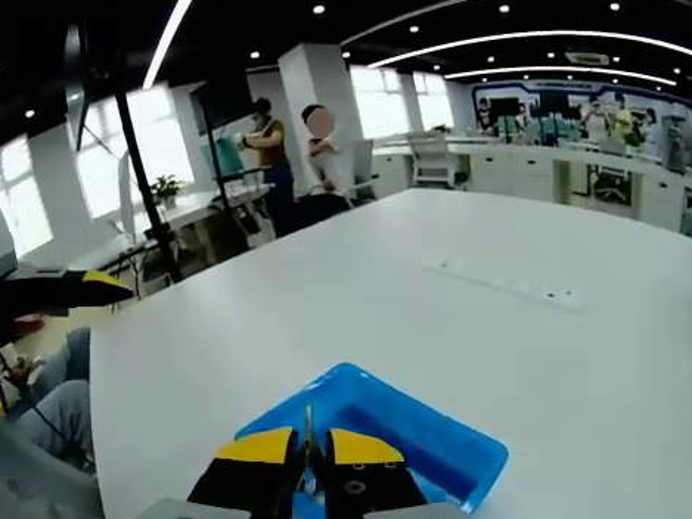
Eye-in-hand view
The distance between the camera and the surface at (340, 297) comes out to 19.2 inches.
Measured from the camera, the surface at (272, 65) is 160.7 inches away.
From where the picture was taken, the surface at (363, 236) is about 29.2 inches away.
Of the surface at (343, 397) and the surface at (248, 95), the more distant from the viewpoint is the surface at (248, 95).
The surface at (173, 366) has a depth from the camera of 14.5 inches.
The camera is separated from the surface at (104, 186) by 121.2 inches.
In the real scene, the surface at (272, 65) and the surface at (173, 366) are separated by 195.2 inches, point to point.
